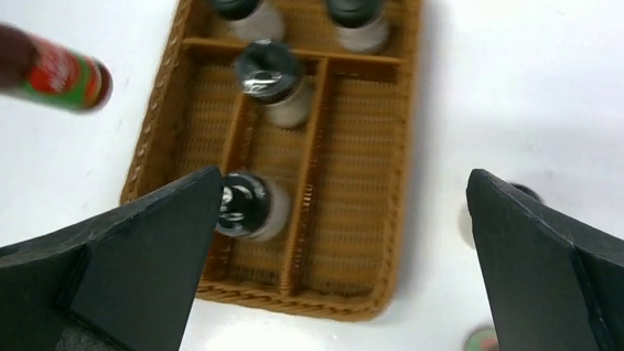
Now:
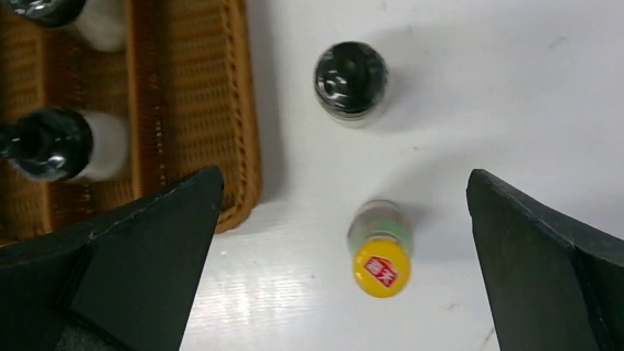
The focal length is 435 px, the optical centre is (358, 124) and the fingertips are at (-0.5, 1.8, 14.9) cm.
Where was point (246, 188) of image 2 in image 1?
[386, 286]
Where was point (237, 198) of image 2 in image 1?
[374, 292]
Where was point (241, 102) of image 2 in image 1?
[399, 205]
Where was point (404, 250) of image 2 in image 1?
out of view
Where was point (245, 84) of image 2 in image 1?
[404, 190]
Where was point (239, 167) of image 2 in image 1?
[383, 263]
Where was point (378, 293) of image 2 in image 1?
out of view
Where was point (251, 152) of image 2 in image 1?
[397, 254]
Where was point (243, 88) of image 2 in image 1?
[402, 193]
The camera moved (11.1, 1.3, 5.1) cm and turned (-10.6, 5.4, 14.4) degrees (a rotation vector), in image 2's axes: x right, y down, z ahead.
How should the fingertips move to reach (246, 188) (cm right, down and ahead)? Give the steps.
In image 1: (386, 286)
Lens distortion: small
With the camera's turn undone = (386, 286) rotated by (10.6, -5.4, -14.4) degrees = (372, 193)
Disparity in x = 372 - 246 = 126 px
Pixels from centre = 372 - 358 = 14 px
Depth = (focal length · move right - pixels from centre · move ahead) / disparity = (435 · 11.1 - 14 · 5.1) / 126 = (4828.5 - 71.4) / 126 = 4757.1 / 126 = 37.8 cm
Right of the camera = (x - centre x) · depth / focal length = (246 - 358) · 37.8 / 435 = -9.7 cm
Down from the camera = (y - centre y) · depth / focal length = (188 - 124) · 37.8 / 435 = 5.6 cm
From the fingertips = (right, down, depth) - fingertips = (-9.7, 5.6, 37.8) - (-0.5, 1.8, 14.9) = (-9.2, 3.8, 22.9) cm
Is that point where the fingertips would close? no
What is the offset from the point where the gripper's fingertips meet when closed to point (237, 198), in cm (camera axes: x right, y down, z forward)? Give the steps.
In image 1: (374, 292)
Lens distortion: small
With the camera's turn undone = (374, 292) rotated by (10.6, -5.4, -14.4) degrees = (363, 202)
Disparity in x = 363 - 237 = 126 px
Pixels from centre = 363 - 358 = 5 px
Depth = (focal length · move right - pixels from centre · move ahead) / disparity = (435 · 11.1 - 5 · 5.1) / 126 = (4828.5 - 25.5) / 126 = 4803 / 126 = 38.1 cm
Right of the camera = (x - centre x) · depth / focal length = (237 - 358) · 38.1 / 435 = -10.6 cm
Down from the camera = (y - centre y) · depth / focal length = (198 - 124) · 38.1 / 435 = 6.5 cm
From the fingertips = (right, down, depth) - fingertips = (-10.6, 6.5, 38.1) - (-0.5, 1.8, 14.9) = (-10.1, 4.7, 23.2) cm
Is that point where the fingertips would close? no
